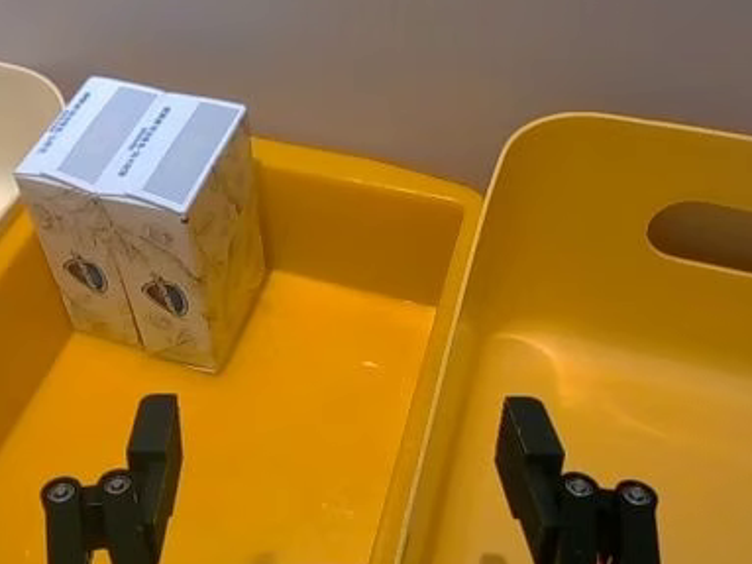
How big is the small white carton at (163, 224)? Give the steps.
True size ≈ 9.9 cm
Edges: (24, 197), (259, 243)
Size in pixels = √((259 - 24)² + (243 - 197)²) = 239 px
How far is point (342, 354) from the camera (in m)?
0.342
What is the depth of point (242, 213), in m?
0.315
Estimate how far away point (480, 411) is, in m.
0.320
